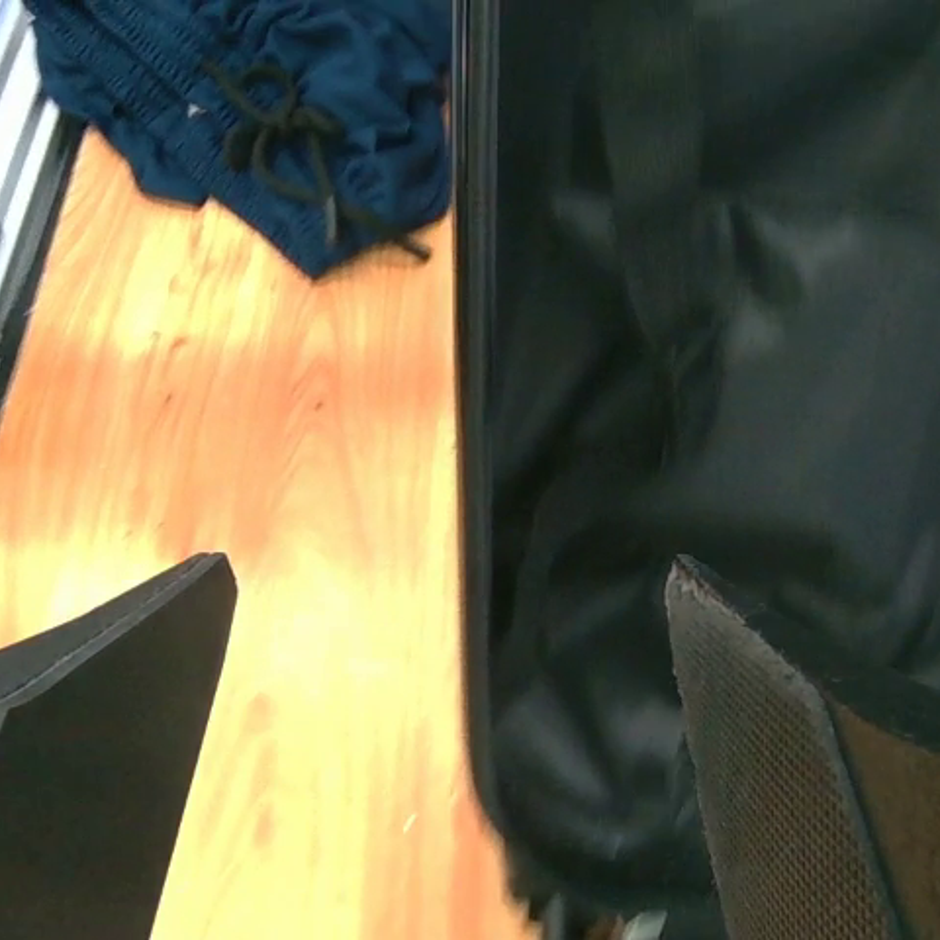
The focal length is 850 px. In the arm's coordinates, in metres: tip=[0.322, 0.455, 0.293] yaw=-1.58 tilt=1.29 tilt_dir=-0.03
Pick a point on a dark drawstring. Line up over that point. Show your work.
Dark drawstring: at (282, 126)
Where the gripper would land: (417, 740)
Gap right in the picture ≈ -0.087 m
Gap up in the picture ≈ 0.322 m
Picture right, in the arm's axes = (cos(yaw), sin(yaw)) = (cos(-1.58), sin(-1.58)) = (-0.009, -1.000)
Picture up, in the arm's axes = (-sin(yaw), cos(yaw)) = (1.000, -0.009)
Move = gap right * picture right + gap up * picture up = -0.087 * (-0.009, -1.000) + 0.322 * (1.000, -0.009) = (0.323, 0.084) m
Goal = tip + move = (0.322, 0.455) + (0.323, 0.084) = (0.645, 0.539) m
Distance to move = sqrt(0.323^2 + 0.084^2) = 0.334 m
Already lined up (within 0.02 m)? 0.334 >= 0.02, so no
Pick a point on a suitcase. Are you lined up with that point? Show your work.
Suitcase: at (888, 249)
Where the gripper would land: (417, 740)
Gap right in the picture ≈ 0.145 m
Gap up in the picture ≈ 0.132 m
Picture right, in the arm's axes = (cos(yaw), sin(yaw)) = (cos(-1.58), sin(-1.58)) = (-0.009, -1.000)
Picture up, in the arm's axes = (-sin(yaw), cos(yaw)) = (1.000, -0.009)
Move = gap right * picture right + gap up * picture up = 0.145 * (-0.009, -1.000) + 0.132 * (1.000, -0.009) = (0.131, -0.146) m
Goal = tip + move = (0.322, 0.455) + (0.131, -0.146) = (0.453, 0.309) m
Distance to move = sqrt(0.131^2 + (-0.146)^2) = 0.196 m
Lined up (within 0.02 m)? 0.196 >= 0.02, so no
